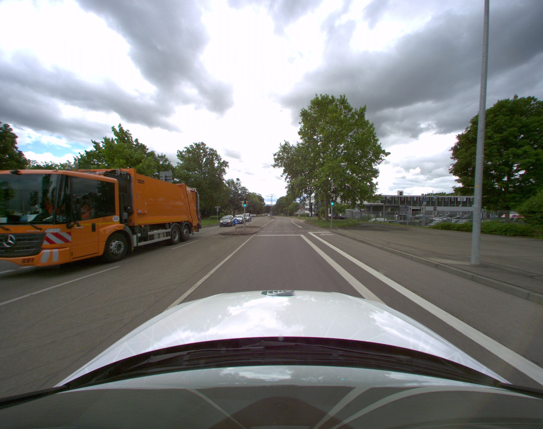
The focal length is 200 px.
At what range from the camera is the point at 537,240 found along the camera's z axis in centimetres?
1027

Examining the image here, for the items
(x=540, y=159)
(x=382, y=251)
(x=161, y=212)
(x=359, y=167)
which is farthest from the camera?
(x=359, y=167)

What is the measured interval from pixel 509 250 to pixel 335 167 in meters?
15.0

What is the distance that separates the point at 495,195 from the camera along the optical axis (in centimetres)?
1580

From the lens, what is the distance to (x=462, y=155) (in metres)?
15.6

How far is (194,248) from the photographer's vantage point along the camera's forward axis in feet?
30.6

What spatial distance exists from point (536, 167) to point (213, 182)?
41.9 metres

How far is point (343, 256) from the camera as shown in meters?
7.19

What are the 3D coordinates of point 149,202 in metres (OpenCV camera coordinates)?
(-5.41, -0.45, 8.74)

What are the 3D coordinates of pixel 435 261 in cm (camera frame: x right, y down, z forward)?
(447, 134, 569)

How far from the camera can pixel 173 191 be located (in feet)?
35.6

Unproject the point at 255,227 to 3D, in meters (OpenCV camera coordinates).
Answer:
(-2.16, 1.55, 22.10)

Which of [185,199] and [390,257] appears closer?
[390,257]

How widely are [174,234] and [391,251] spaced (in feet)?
33.4

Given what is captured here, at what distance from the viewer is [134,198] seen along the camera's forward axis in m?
7.75

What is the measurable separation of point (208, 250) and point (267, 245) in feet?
9.01

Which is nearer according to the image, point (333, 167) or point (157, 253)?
point (157, 253)

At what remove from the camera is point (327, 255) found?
24.4 ft

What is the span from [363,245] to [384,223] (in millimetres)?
19503

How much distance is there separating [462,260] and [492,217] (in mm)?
14186

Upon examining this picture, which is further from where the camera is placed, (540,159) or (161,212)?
(540,159)

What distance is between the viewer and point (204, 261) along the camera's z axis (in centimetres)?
670

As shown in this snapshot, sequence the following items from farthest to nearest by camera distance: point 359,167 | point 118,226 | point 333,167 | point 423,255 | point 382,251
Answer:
point 359,167
point 333,167
point 382,251
point 118,226
point 423,255
